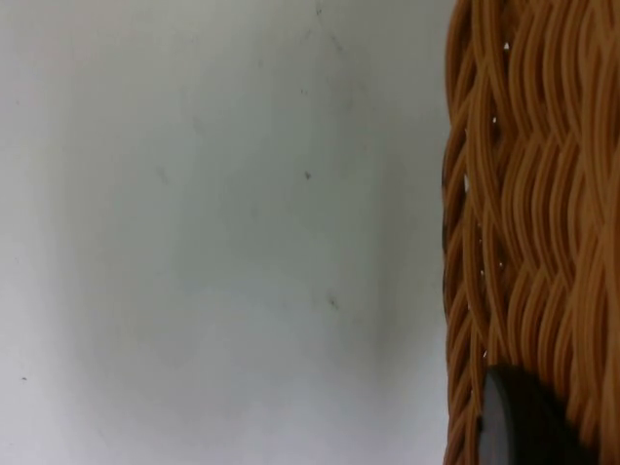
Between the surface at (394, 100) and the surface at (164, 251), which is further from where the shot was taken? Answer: surface at (394, 100)
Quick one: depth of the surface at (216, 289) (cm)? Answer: 24
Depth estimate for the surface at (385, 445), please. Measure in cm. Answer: 29
